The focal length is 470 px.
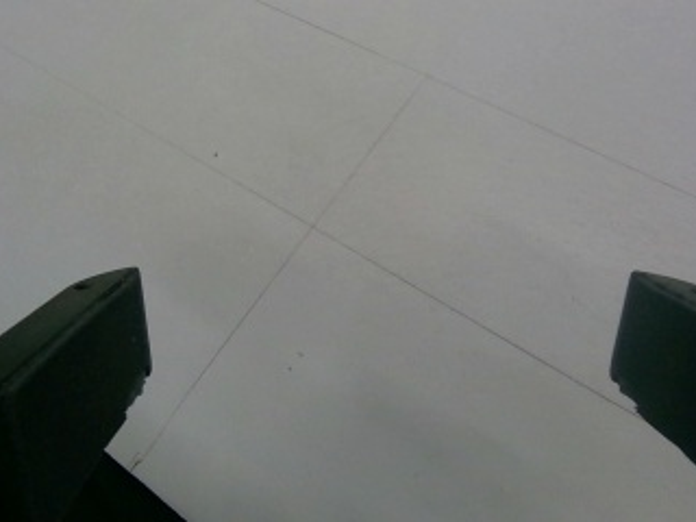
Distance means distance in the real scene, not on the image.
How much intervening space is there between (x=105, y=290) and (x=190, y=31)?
20.1 cm

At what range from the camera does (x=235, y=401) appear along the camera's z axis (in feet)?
0.544

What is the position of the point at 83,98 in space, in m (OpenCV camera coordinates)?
(-0.126, -0.077, 0.220)

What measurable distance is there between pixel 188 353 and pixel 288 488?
0.059 meters

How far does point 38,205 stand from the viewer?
19.8 cm

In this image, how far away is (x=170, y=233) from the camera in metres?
0.191

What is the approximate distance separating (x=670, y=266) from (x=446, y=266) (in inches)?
3.31

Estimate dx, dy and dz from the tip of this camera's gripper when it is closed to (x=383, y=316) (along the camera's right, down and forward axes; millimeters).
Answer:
(8, 14, 64)

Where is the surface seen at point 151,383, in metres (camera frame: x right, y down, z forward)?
(-0.071, 0.044, 0.168)

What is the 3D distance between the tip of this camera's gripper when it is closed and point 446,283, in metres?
0.075

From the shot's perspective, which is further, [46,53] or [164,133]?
[46,53]

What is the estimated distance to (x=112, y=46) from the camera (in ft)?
0.763

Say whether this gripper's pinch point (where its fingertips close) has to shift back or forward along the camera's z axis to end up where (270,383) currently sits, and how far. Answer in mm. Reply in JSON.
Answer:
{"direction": "forward", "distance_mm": 55}

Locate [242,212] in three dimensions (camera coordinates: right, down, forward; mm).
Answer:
(-44, -20, 195)

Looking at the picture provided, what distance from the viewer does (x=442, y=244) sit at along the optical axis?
0.187m

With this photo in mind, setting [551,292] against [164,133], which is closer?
[551,292]

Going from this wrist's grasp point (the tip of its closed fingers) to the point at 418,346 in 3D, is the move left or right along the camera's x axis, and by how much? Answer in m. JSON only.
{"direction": "right", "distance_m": 0.020}

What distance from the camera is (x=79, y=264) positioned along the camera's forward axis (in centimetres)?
18.7

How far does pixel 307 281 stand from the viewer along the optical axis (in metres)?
0.182

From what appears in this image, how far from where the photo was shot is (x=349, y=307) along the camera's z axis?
17.8cm

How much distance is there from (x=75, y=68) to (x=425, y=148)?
0.175m

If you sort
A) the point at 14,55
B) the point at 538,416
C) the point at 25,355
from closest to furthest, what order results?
1. the point at 25,355
2. the point at 538,416
3. the point at 14,55

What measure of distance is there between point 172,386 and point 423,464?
0.091m

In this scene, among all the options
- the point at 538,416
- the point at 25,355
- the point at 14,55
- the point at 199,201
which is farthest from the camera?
the point at 14,55

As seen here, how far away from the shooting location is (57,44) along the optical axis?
9.21 inches

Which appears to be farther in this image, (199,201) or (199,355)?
(199,201)

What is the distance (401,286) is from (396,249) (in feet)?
0.050
